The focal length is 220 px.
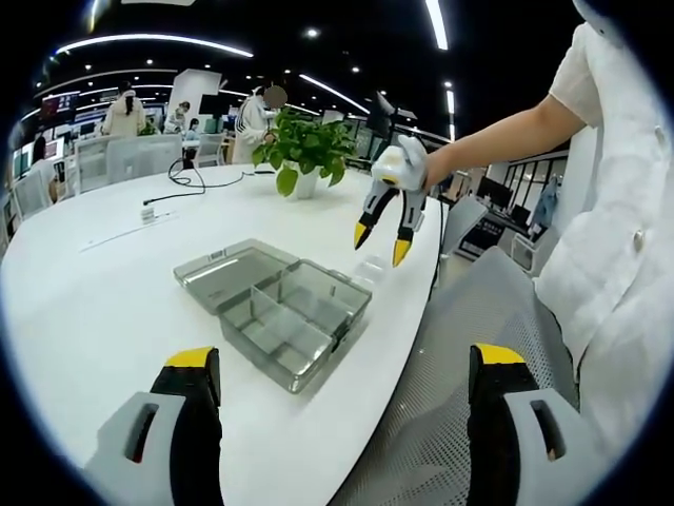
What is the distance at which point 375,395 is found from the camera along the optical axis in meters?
0.20

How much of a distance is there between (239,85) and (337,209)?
5.65m

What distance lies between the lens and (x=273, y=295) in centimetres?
29.0

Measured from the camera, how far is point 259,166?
4.029 ft

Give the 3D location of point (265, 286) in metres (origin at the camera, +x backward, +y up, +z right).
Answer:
(-0.273, -0.044, -0.099)

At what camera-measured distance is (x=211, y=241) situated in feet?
1.28

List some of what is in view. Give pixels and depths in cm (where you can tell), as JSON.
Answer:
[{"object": "open clear plastic box", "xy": [290, 316]}, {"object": "potted plant", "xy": [305, 148], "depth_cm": 65.0}]

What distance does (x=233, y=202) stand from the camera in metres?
0.60

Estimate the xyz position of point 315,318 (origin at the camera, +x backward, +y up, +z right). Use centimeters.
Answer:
(-29.0, -9.1, -3.7)

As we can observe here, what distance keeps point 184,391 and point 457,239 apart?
47.64 inches

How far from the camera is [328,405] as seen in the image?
0.18 m

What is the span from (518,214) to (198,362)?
3679 mm

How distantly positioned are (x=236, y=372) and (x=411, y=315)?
10.76 inches

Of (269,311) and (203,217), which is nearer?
(269,311)

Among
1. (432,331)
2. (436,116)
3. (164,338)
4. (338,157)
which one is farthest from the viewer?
(436,116)

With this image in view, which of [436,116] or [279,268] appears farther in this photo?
[436,116]

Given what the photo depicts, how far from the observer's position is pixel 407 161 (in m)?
0.29

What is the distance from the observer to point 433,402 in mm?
184
